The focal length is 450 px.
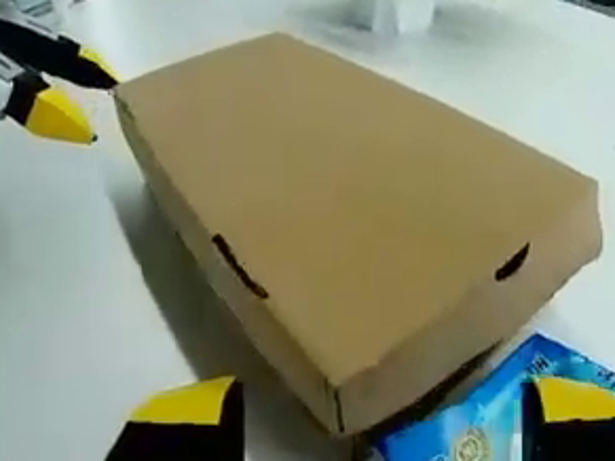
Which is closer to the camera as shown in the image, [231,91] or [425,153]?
[425,153]

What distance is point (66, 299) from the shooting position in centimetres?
27.8

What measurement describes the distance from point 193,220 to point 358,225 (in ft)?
0.240

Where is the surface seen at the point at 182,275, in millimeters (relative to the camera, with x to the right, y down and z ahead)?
(-83, 31, 287)

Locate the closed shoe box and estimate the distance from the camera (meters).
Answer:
(337, 208), 0.180 meters

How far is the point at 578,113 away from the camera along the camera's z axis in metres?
0.404

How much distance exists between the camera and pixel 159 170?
0.736ft

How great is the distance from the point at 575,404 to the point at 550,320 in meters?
0.168

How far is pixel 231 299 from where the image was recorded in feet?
0.592

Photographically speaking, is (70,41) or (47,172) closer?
(70,41)

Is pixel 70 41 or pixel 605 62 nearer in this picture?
pixel 70 41

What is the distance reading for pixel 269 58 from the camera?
30.9cm

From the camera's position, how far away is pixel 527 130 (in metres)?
0.384

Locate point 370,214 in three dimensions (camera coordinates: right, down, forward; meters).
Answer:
(0.025, -0.006, 0.176)

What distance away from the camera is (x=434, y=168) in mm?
194

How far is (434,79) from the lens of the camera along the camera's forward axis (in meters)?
0.483

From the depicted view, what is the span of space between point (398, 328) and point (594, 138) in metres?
0.363

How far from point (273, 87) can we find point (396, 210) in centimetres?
13.8

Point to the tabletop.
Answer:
(62,303)
